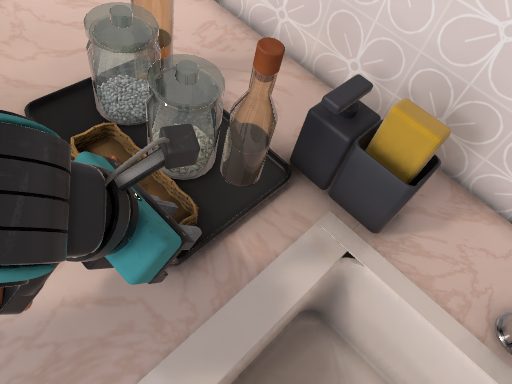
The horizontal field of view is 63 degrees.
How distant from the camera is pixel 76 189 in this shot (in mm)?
263

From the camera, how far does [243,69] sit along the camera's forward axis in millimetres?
652

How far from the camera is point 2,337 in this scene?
0.374 m

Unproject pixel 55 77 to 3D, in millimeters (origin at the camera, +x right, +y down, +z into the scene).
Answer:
(-275, -157, 569)

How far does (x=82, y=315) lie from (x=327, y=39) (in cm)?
50.2

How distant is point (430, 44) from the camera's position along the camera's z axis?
1.722ft

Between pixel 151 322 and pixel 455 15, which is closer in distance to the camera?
pixel 151 322

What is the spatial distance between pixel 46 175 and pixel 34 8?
0.566 meters

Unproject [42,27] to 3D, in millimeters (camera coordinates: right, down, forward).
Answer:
(-321, -247, 623)

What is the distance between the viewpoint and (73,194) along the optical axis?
0.261 meters

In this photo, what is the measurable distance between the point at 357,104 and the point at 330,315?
0.304 meters

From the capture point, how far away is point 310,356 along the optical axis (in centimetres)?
57.7

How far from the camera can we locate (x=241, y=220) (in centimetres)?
49.1

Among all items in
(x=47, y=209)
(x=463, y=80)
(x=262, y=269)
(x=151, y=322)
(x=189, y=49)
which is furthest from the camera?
(x=189, y=49)

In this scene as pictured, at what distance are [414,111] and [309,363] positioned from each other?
362mm

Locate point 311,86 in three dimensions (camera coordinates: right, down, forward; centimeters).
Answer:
(8.8, -16.8, 65.9)

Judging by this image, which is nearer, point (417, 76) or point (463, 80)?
point (463, 80)

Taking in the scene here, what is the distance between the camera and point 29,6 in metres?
0.645

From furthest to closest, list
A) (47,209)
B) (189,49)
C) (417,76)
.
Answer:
(189,49), (417,76), (47,209)

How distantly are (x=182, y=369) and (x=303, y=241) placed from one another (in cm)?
19.3

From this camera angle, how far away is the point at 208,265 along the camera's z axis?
1.478ft

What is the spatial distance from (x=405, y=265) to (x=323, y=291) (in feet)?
0.376

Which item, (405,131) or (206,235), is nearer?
(405,131)
